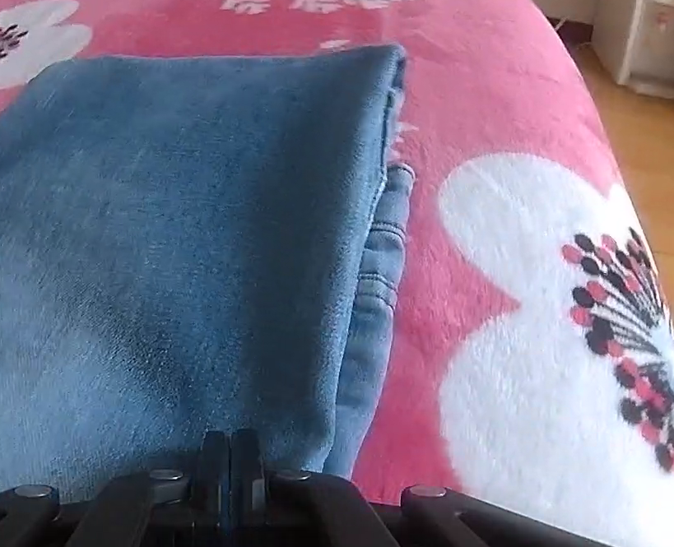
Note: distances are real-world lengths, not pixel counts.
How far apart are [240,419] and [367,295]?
6.4 centimetres

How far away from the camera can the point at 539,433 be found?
19.1cm

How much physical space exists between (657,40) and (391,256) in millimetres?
1436

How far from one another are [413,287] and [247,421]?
94 mm

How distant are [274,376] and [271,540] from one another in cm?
7.5

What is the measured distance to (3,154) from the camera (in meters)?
0.217

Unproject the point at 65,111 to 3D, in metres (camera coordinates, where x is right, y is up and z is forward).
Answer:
(-0.112, 0.070, 0.234)

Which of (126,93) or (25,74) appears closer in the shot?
(126,93)

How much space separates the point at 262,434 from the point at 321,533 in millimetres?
75

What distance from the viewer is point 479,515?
0.271ft

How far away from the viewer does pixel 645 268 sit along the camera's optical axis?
265mm

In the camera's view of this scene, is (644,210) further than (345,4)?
Yes

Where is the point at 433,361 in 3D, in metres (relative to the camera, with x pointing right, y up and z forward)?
(0.033, -0.029, 0.206)

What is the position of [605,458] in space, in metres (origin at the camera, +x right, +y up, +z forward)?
(0.092, -0.060, 0.187)

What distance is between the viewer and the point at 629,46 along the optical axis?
1.316 metres

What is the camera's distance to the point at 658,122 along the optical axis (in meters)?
1.304

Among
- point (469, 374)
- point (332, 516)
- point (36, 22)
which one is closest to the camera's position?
point (332, 516)

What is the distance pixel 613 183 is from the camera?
29.9 centimetres

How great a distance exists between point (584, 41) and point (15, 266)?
1720mm

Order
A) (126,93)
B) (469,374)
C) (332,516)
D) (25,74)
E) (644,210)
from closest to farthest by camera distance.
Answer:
1. (332,516)
2. (469,374)
3. (126,93)
4. (25,74)
5. (644,210)

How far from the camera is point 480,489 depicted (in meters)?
0.176

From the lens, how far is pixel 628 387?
20.9 centimetres

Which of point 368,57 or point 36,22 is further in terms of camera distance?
point 36,22
